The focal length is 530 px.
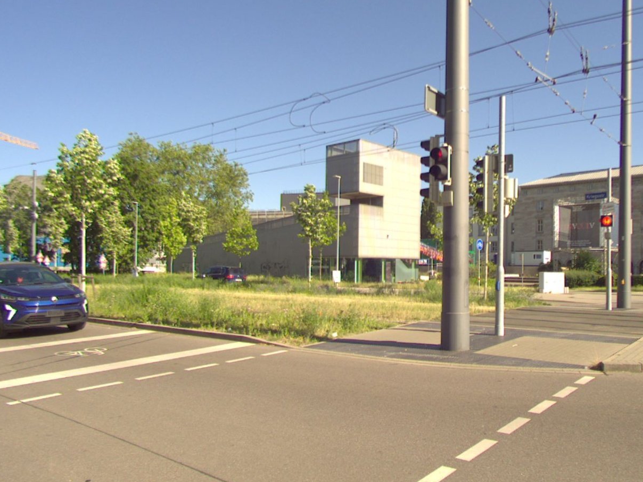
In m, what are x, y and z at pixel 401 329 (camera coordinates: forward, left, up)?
(11.33, -1.74, -1.87)

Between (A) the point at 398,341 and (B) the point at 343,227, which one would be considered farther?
(B) the point at 343,227

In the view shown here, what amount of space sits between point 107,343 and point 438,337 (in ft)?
21.1

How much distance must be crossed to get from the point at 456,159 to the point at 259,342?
4741mm

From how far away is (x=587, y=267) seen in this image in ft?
162

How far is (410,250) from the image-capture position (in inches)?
2163

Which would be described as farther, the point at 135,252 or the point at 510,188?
the point at 135,252

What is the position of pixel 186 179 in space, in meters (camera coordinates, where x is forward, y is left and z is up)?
(82.27, 19.63, 8.83)

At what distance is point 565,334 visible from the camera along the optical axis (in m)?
9.67

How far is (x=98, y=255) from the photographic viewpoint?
242 feet

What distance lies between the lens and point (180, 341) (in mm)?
10905

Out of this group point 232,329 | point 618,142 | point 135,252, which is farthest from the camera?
point 135,252

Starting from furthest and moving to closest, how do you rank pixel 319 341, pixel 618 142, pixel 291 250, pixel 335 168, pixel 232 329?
1. pixel 291 250
2. pixel 335 168
3. pixel 618 142
4. pixel 232 329
5. pixel 319 341

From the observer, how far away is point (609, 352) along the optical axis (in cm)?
758

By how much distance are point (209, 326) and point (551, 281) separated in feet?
93.9

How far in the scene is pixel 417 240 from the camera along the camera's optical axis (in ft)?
183

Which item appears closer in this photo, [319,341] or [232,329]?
[319,341]

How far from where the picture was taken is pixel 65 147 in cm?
1947

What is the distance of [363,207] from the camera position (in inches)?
1981

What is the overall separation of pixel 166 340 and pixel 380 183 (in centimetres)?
4266

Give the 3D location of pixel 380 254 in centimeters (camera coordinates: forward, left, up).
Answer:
(5177, -587, -121)

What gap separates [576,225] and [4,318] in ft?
163

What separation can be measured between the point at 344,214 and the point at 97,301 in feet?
112
